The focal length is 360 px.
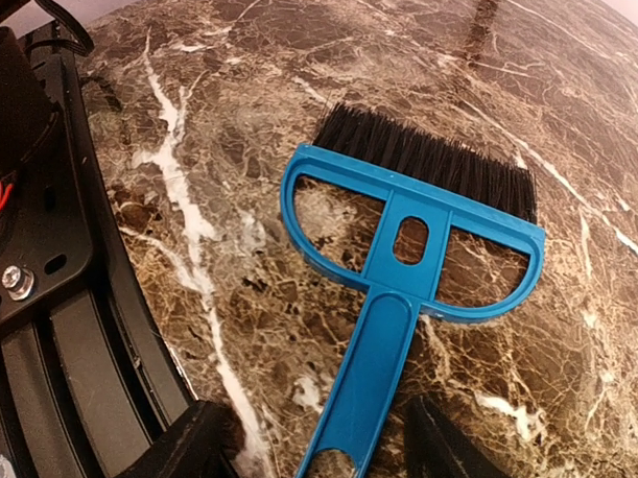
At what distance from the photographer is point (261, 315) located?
114 mm

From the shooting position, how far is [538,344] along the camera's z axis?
0.111 m

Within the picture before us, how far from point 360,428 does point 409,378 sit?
2.3 cm

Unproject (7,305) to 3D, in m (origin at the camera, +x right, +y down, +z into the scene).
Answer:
(-0.117, 0.025, 0.098)

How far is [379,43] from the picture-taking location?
0.657ft

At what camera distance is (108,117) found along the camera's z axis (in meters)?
0.161

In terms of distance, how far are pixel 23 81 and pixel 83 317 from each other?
10.8 cm

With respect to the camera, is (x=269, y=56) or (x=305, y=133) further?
(x=269, y=56)

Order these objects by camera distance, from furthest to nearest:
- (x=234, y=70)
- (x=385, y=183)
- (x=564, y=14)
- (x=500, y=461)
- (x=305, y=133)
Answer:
1. (x=564, y=14)
2. (x=234, y=70)
3. (x=305, y=133)
4. (x=385, y=183)
5. (x=500, y=461)

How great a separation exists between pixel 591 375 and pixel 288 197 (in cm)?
13.8

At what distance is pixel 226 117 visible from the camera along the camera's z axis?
0.160 metres

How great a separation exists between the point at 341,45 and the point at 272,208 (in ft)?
0.415

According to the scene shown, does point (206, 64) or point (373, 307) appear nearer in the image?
point (373, 307)

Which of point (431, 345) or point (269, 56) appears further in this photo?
point (269, 56)

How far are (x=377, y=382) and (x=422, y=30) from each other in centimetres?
22.6

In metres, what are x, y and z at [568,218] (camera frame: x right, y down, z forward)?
(0.116, -0.009, 0.139)

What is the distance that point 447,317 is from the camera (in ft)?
0.373

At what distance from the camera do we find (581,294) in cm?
12.1

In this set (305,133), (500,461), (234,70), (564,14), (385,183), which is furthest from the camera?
(564,14)

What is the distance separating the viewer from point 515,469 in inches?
3.50

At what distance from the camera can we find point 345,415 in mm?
96

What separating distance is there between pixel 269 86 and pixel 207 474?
0.559 ft

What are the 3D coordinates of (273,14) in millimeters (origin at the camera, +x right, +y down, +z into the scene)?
(-32, -159, 218)
